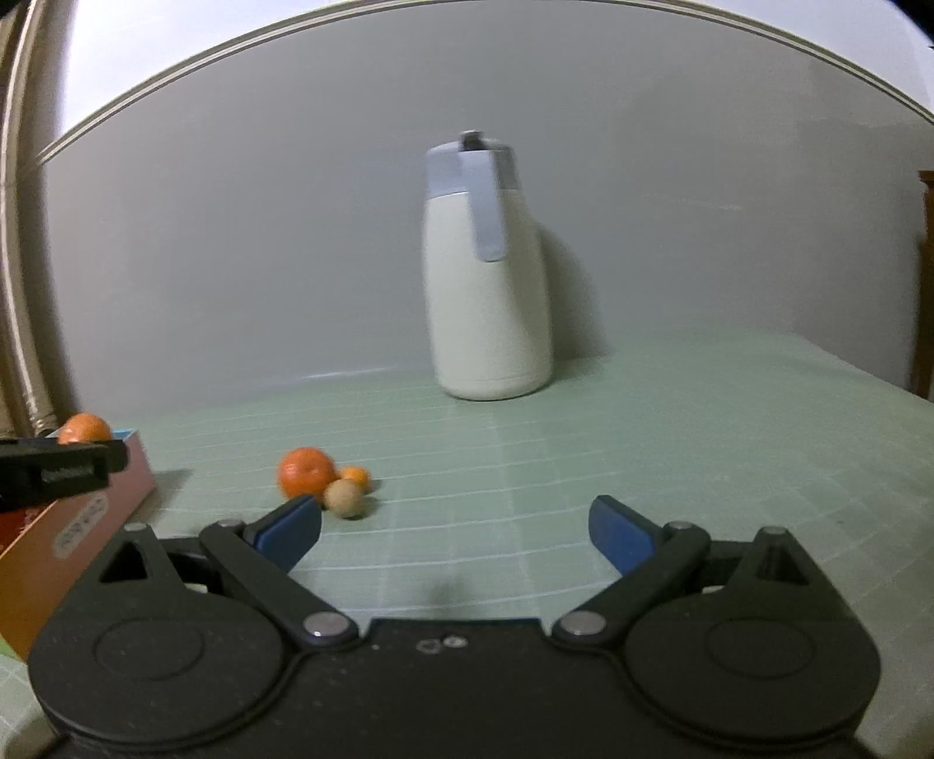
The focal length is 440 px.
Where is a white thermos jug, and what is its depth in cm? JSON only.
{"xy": [481, 251], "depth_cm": 36.3}
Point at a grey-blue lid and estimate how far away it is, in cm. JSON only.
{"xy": [445, 167], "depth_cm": 39.6}
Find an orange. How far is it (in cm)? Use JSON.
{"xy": [306, 470], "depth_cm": 28.5}
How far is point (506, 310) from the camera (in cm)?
42.5
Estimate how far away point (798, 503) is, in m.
0.211
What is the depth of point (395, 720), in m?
0.042
